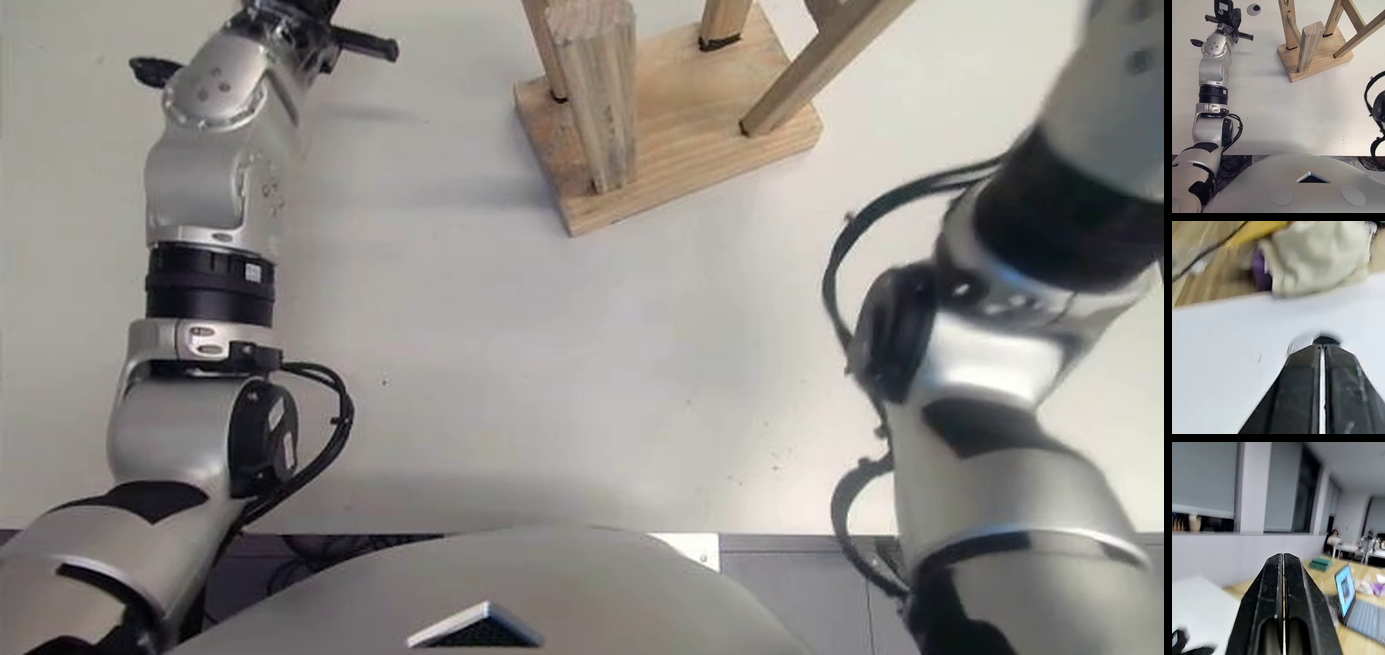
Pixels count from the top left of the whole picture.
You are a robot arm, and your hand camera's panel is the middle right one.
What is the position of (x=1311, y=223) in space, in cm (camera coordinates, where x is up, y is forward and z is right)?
(12.8, 33.6, 4.1)

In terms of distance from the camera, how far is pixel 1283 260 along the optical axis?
352 mm

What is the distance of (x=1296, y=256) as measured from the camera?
1.136ft

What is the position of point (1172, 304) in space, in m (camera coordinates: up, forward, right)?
(0.030, 0.380, -0.136)

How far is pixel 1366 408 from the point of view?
6.1cm

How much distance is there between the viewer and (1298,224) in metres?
0.339

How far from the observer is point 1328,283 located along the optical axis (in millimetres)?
340

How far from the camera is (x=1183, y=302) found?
38.1 cm

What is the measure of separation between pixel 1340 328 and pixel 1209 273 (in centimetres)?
24.4

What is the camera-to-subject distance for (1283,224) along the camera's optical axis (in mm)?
360

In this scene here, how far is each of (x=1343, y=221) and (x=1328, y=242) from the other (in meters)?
0.031

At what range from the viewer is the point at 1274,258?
14.18 inches

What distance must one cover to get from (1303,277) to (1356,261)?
0.232 ft
